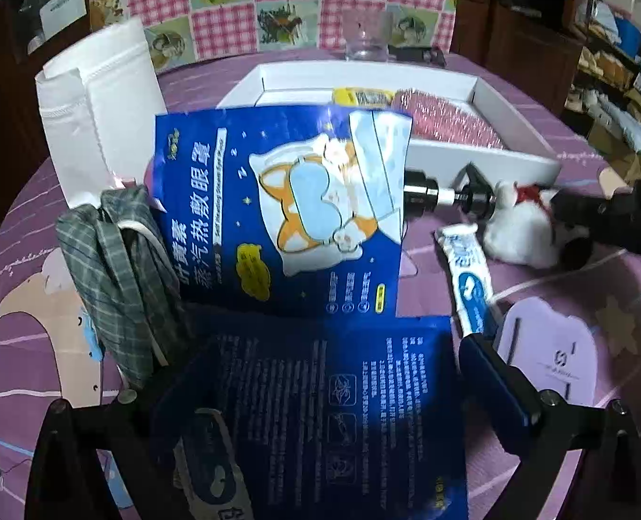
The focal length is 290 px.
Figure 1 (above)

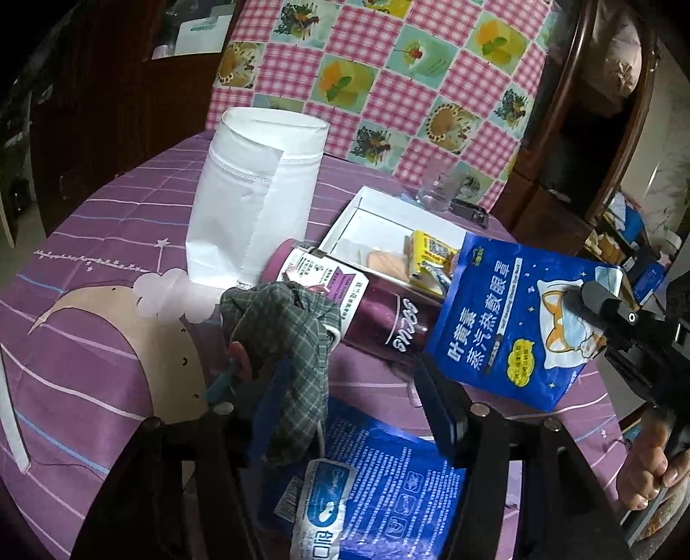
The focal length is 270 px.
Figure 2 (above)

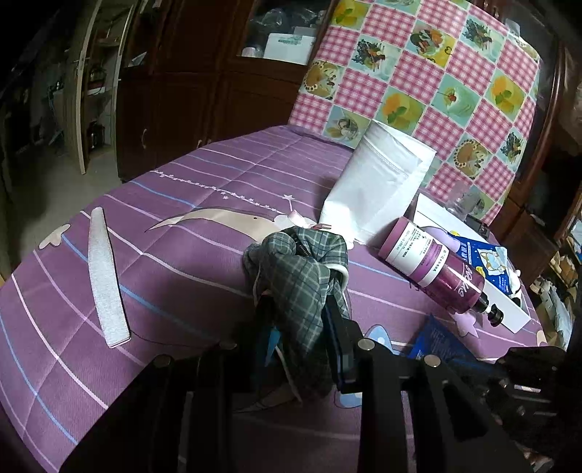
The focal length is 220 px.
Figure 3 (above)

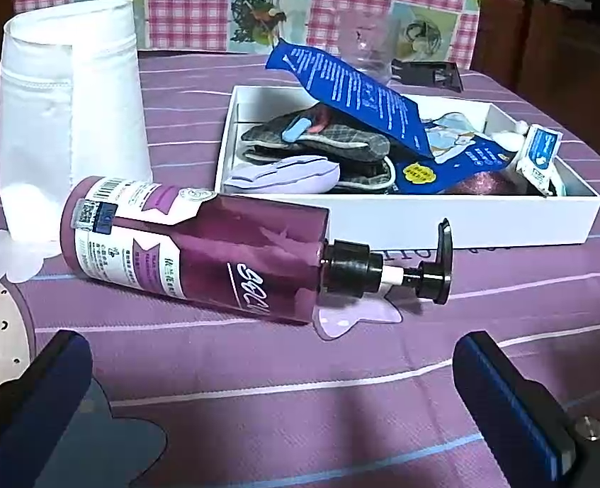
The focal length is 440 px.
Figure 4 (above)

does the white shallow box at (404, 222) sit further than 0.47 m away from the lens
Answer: no
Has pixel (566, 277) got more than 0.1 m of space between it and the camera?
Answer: yes
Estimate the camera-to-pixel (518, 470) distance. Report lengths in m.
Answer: 0.07 m
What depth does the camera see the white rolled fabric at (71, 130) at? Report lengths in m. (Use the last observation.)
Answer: 0.22 m
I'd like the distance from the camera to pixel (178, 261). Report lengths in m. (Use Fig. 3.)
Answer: 0.17 m
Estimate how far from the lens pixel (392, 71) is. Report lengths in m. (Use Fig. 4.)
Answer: 0.57 m
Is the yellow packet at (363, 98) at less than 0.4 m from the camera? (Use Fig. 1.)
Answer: yes
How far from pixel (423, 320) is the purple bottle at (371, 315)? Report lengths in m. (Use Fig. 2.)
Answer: 0.04 m
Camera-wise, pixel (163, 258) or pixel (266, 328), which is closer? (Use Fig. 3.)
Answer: pixel (266, 328)
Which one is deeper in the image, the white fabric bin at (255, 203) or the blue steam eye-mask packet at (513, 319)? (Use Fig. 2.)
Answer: the white fabric bin
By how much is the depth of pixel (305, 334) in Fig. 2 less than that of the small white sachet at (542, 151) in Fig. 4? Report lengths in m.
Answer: 0.16 m
